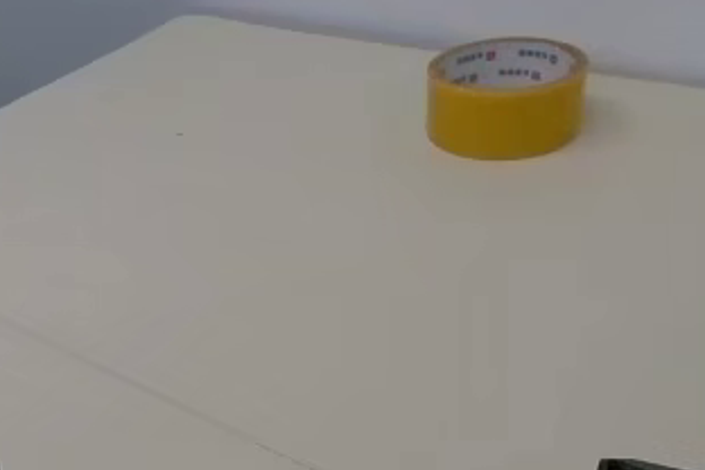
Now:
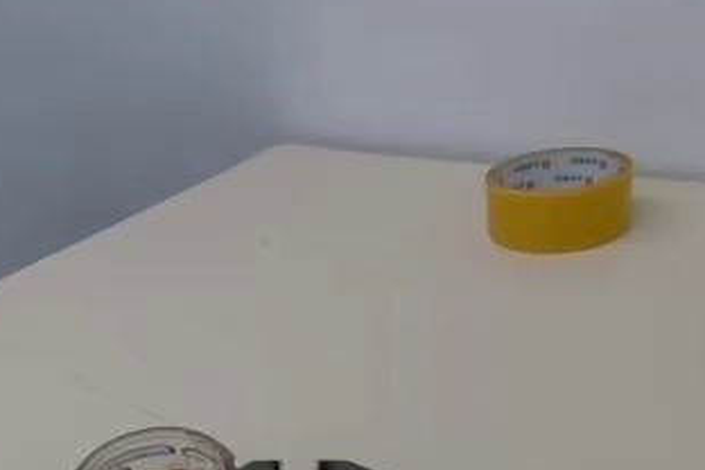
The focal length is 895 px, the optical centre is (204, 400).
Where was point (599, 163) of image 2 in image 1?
[549, 57]
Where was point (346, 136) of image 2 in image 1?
[261, 8]
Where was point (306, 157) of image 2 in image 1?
[217, 30]
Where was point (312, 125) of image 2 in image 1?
out of view
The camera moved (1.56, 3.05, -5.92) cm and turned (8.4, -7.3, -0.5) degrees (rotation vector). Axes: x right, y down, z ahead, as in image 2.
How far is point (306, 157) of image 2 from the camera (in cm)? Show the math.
Match in image 1: (217, 30)
Lens distortion: small
With the camera's turn undone = (217, 30) rotated by (-8.4, 7.3, 0.5) degrees = (331, 174)
Shift in x = 331 - 306 = 25 px
Pixels from centre = 331 - 204 = 127 px
Depth = (focal length × move right - pixels from centre × move ahead) / shift = (895 × 1.56 - 127 × (-5.92)) / 25 = (1396.2 - (-751.84)) / 25 = 2148.04 / 25 = 85.9 cm
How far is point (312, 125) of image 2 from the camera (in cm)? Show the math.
Match in image 1: out of view, so can't triangulate
Depth ≈ 90.2 cm
